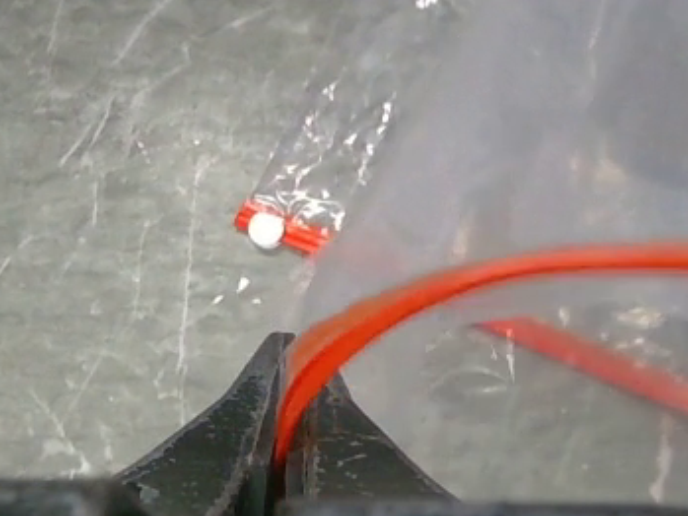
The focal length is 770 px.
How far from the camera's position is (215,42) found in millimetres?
372

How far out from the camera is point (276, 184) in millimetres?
356

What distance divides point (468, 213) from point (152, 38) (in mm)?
174

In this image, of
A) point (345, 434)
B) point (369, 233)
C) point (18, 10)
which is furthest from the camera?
point (18, 10)

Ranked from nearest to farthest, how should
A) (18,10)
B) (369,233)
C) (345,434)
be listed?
(345,434)
(369,233)
(18,10)

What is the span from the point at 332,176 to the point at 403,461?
27.1cm

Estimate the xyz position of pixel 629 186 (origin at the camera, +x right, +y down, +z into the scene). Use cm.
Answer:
(13.0, -3.3, 35.4)

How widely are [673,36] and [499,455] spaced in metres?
0.214

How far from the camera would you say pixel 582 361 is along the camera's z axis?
33.5 cm

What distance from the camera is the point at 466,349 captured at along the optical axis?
1.109 feet

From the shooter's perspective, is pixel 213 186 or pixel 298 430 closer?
pixel 298 430

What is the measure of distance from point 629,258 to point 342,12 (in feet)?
0.582

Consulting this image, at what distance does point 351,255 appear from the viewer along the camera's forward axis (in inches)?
13.72

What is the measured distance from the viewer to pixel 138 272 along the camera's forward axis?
350 millimetres

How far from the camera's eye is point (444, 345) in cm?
33.9

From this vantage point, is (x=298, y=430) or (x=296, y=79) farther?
(x=296, y=79)

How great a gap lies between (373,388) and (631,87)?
185 mm

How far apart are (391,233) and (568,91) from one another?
0.354 feet

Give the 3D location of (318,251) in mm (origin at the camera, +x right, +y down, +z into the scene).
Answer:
(-12, -3, 349)

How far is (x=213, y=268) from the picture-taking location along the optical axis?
1.145 ft

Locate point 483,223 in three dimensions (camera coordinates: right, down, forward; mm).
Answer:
(63, -16, 351)

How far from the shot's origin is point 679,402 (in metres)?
0.330
